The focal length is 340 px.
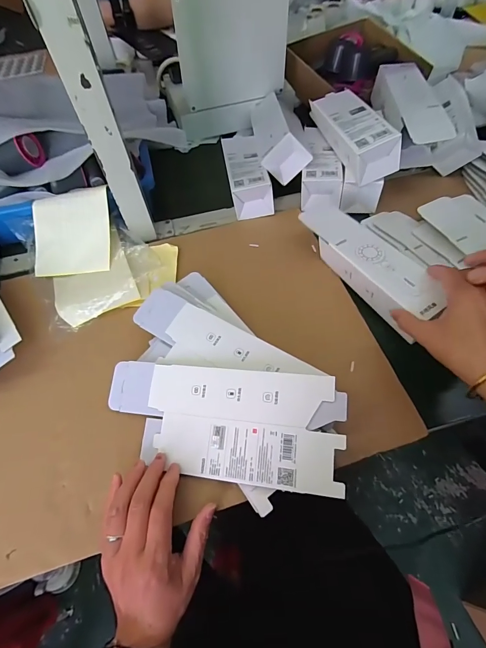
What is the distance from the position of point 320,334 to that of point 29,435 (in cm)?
38.4

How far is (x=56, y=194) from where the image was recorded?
1.802 ft

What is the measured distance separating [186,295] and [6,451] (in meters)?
0.28

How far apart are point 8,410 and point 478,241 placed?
0.68 meters

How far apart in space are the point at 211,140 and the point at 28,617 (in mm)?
1195

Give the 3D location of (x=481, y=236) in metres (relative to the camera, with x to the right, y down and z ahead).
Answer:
(0.349, -0.128, 0.496)

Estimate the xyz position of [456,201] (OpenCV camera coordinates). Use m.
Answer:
(0.338, -0.193, 0.535)

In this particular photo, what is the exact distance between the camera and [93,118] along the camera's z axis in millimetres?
404

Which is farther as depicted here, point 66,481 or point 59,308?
point 59,308

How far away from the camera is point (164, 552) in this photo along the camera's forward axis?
1.046ft

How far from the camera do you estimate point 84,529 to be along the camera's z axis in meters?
0.36

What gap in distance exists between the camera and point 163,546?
1.053 ft

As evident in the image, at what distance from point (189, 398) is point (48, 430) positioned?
7.05 inches

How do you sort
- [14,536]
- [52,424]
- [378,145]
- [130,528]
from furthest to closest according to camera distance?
[378,145], [52,424], [14,536], [130,528]

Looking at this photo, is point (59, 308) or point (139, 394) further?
point (59, 308)

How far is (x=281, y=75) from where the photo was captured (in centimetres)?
68.9

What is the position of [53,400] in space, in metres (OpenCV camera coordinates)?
(-0.241, 0.096, 0.430)

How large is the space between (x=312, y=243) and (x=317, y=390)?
0.27m

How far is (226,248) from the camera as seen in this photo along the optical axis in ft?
1.81

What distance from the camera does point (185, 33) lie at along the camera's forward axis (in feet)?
1.97

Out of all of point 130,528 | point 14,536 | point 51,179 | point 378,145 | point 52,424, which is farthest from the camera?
point 51,179

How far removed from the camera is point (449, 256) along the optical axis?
19.46 inches
